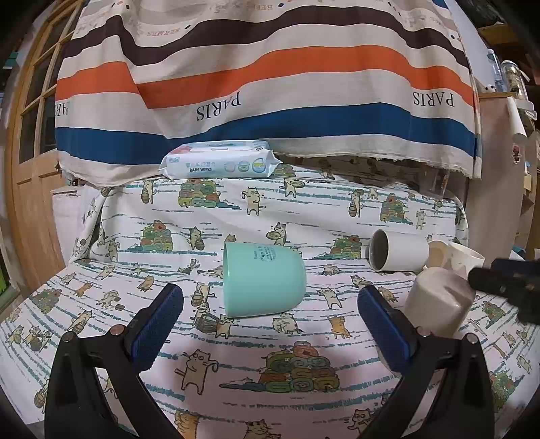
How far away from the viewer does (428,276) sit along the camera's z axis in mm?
146

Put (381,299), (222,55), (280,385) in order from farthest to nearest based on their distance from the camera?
(222,55), (280,385), (381,299)

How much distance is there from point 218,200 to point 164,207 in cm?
10.4

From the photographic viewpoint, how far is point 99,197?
30.0 centimetres

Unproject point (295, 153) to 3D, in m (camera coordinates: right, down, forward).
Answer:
(0.058, -0.155, 0.428)

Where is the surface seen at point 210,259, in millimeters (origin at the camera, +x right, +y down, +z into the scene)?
(-109, 62, 376)

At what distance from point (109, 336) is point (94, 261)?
39.1cm

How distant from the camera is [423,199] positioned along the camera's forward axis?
394 mm

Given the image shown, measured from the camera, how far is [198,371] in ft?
0.51

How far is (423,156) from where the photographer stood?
37.7 centimetres

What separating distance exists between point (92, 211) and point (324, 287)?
17.74 inches

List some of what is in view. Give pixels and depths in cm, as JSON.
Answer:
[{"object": "mint green cup", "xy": [265, 280], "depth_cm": 21.0}, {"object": "white cup", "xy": [398, 252], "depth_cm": 32.3}]

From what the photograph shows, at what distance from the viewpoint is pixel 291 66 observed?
0.33m

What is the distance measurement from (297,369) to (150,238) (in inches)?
13.85

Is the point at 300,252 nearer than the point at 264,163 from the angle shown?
No

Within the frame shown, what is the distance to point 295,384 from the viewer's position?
15.0 centimetres

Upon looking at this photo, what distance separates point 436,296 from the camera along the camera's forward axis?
0.12m
